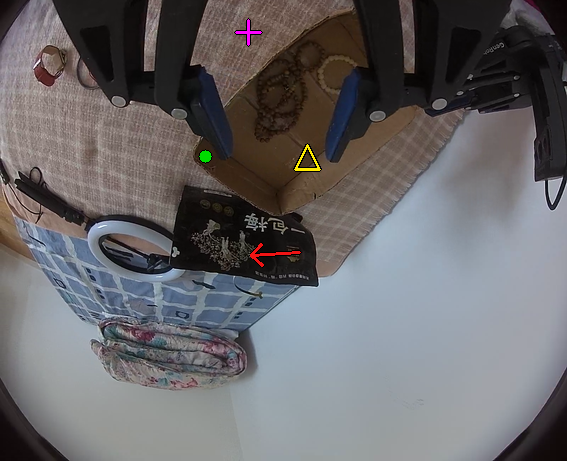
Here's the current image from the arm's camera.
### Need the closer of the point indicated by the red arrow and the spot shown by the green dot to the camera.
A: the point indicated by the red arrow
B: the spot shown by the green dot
B

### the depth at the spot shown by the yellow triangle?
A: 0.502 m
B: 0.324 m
B

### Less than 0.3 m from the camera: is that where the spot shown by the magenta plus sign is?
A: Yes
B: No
A

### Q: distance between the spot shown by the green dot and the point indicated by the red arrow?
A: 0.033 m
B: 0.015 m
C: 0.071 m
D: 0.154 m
D

